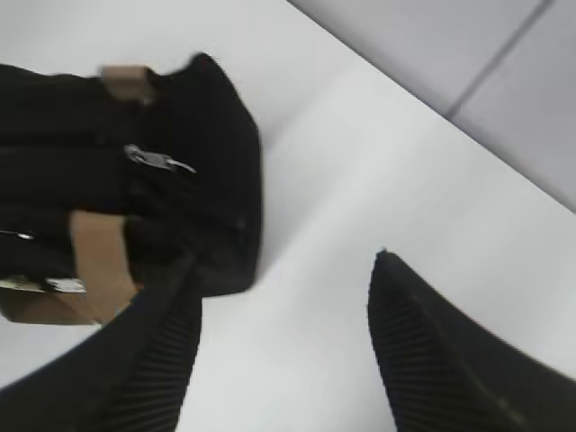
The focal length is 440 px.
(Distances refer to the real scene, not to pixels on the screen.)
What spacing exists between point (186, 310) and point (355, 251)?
31.2cm

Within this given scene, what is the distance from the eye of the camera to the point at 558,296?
0.386 metres

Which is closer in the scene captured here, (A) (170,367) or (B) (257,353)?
(A) (170,367)

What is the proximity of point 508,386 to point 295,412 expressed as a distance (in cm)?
34.8

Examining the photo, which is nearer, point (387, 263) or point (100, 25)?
point (387, 263)

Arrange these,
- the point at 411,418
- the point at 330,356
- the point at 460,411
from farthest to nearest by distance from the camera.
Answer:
the point at 330,356, the point at 411,418, the point at 460,411

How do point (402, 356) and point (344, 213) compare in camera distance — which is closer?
point (402, 356)

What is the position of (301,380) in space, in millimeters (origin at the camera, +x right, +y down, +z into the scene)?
(10, 155, 381)

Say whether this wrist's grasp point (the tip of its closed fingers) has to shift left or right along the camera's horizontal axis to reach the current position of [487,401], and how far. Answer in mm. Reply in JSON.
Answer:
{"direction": "right", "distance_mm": 28}

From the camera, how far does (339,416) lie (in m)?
0.374

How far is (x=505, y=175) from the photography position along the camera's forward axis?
0.411 metres

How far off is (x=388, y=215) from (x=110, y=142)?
0.244 meters

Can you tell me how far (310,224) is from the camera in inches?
16.15

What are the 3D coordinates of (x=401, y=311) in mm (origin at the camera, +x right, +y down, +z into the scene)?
(23, 23, 92)

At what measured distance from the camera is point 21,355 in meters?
0.400

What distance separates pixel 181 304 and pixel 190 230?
226mm

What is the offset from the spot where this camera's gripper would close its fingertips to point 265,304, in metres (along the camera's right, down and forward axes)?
(-0.021, 0.069, 0.275)

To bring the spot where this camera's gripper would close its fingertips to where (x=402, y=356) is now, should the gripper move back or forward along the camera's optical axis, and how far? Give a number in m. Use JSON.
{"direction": "back", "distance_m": 0.029}

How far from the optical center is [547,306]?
38.4 cm

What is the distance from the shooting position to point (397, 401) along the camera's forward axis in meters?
0.097

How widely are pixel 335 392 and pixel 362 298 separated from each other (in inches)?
3.23

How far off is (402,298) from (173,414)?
56mm

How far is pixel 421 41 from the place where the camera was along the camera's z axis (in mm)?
416

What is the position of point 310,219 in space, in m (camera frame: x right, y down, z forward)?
(0.020, 0.018, 0.411)

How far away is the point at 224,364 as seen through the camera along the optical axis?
1.272ft

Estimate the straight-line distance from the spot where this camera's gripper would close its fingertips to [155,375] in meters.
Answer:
0.046

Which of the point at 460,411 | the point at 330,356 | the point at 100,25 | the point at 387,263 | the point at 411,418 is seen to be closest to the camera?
the point at 460,411
